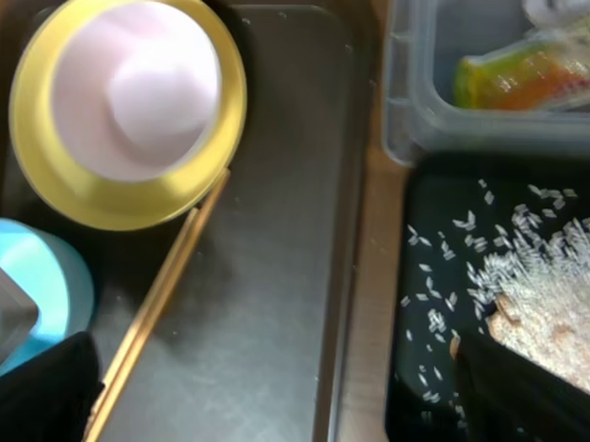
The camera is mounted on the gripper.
Prompt: How should I move, left or right, to get my gripper in line with the round yellow plate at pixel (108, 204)?
Response: left

Prompt: Would the gripper have to move left or right to meet the white bowl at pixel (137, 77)?
Response: left

Prompt: My camera shows the white bowl; should I move up or down in this frame to point straight at it?
Response: up

Prompt: gripper pushed 40 cm where it points... still short of the round yellow plate? Reply YES or NO.
Response: NO

Prompt: What's the approach distance from the fingertips to the white bowl? No need to be exact.
Response: about 25 cm

